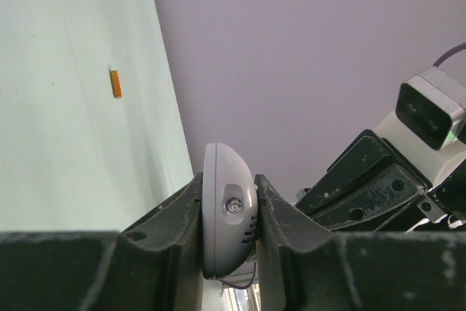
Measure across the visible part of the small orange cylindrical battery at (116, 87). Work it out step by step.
True size ~ 4.3 cm
Endpoints: (113, 70), (118, 97)
Size in the image = sqrt((118 - 113)**2 + (97 - 70)**2) = 27 px
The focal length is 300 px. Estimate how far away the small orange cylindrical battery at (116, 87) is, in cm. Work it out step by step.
Distance from the camera = focal length * true size / size in the image = 300 * 4.3 / 27 = 47.8 cm
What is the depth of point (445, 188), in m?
0.24
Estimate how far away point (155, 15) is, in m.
0.78
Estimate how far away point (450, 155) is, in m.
0.20
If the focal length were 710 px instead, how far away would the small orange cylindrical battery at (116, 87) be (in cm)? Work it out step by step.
Distance from the camera = focal length * true size / size in the image = 710 * 4.3 / 27 = 113.1 cm
